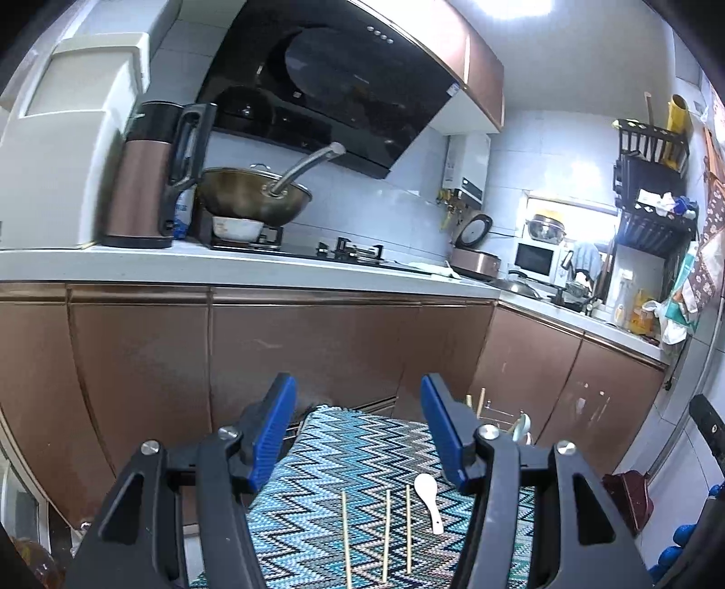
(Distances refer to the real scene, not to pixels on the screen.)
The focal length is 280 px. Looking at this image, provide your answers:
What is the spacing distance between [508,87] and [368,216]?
1.430 meters

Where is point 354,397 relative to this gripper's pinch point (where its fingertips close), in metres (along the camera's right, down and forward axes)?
(-0.011, 0.215, 0.596)

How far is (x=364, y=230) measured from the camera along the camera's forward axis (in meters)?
1.299

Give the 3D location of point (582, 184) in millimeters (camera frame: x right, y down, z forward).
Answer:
(1417, -765, 1206)

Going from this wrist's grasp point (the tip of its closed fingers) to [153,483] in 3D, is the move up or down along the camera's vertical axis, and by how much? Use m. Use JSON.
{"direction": "down", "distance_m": 0.018}

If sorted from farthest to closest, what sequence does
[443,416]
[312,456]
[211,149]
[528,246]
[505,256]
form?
[505,256] → [528,246] → [211,149] → [312,456] → [443,416]

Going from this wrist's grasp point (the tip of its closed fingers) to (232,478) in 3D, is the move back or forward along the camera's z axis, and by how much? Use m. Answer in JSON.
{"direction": "back", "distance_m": 0.066}

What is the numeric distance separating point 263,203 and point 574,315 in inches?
46.61

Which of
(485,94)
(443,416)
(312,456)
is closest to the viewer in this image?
(443,416)

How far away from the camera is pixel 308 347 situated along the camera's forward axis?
22.76 inches

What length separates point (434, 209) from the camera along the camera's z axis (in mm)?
1574

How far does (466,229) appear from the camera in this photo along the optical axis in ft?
5.321

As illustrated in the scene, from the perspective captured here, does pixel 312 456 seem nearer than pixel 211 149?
Yes

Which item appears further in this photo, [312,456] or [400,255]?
[400,255]

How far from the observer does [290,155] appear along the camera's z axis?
0.958 metres

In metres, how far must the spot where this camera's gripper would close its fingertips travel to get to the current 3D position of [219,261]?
0.365

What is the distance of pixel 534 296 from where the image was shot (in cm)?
112.7

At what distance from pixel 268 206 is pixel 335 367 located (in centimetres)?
41.2

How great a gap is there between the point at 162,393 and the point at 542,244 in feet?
6.188

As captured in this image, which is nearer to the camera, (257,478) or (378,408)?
(257,478)

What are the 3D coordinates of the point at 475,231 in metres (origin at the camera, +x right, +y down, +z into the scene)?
(0.759, -0.479, 1.652)

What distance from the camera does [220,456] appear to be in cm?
6.9

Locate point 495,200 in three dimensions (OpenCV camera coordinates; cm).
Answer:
(95.1, -72.7, 167.1)

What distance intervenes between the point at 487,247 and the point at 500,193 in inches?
15.70

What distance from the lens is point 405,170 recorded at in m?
1.348

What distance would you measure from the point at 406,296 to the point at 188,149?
0.610 m

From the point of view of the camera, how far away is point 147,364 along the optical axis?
36.2cm
